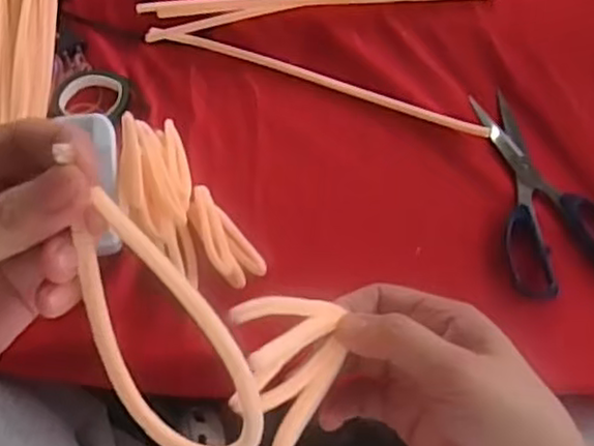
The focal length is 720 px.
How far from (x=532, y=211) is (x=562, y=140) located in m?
0.081

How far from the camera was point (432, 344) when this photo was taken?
324mm

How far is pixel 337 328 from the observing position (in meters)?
0.344

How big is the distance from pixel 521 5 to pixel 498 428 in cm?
45.2

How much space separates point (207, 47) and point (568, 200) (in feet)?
1.048

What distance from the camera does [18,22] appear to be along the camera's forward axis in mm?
571

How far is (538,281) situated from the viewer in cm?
55.0

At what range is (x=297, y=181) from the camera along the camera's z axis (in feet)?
1.902

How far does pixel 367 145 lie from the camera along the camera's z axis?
1.955 ft

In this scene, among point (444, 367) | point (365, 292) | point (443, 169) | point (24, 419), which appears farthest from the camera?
point (443, 169)

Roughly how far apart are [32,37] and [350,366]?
373 millimetres

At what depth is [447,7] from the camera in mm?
645

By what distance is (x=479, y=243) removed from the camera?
0.560 meters

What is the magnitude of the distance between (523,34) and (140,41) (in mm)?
336

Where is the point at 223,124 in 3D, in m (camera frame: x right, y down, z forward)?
(-0.062, -0.082, 0.592)

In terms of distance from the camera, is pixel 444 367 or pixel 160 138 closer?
pixel 444 367

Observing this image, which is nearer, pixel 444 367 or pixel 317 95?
pixel 444 367

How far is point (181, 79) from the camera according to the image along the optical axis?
0.601m

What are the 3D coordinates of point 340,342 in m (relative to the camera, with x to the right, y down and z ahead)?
(0.020, 0.055, 0.341)

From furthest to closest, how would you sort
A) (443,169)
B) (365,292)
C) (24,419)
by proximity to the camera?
(443,169), (24,419), (365,292)

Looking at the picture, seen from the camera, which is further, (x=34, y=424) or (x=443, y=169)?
(x=443, y=169)

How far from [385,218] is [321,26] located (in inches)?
7.14

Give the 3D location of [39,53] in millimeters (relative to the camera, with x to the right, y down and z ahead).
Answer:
(-209, -138, 563)
